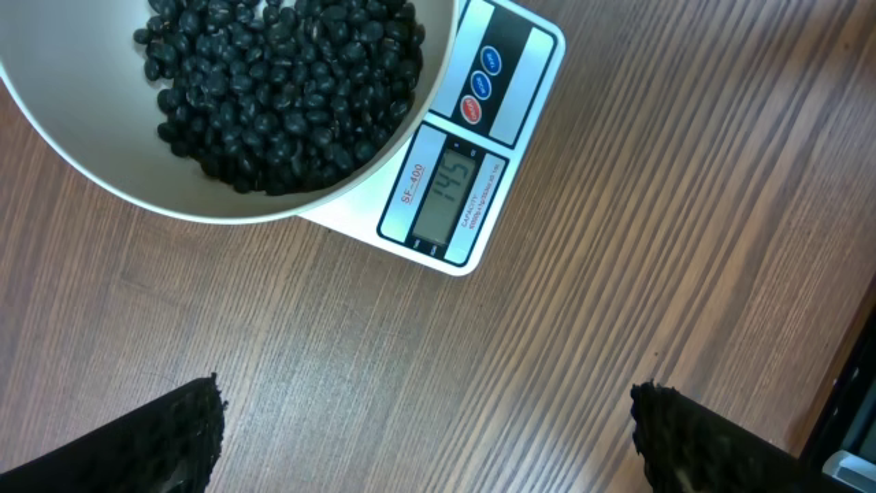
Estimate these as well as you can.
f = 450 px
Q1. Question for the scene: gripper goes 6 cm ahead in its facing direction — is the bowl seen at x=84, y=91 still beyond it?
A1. Yep.

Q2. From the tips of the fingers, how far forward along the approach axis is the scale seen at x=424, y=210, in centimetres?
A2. Approximately 16.5 cm.

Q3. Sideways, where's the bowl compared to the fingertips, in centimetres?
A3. Left: 14.6 cm.

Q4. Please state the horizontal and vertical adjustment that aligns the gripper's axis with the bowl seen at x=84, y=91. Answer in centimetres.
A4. Left: 14.6 cm and up: 5.1 cm.

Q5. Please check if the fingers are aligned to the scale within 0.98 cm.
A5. Nope.

